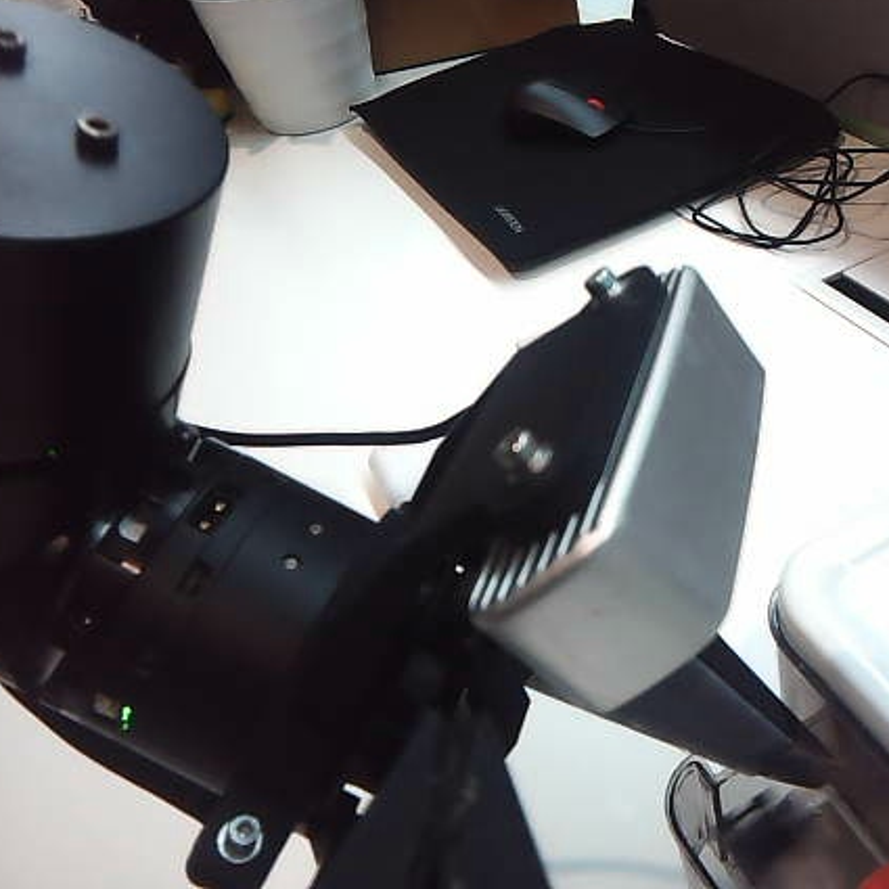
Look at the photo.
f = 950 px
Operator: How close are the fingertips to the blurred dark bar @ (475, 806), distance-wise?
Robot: 1.3 cm
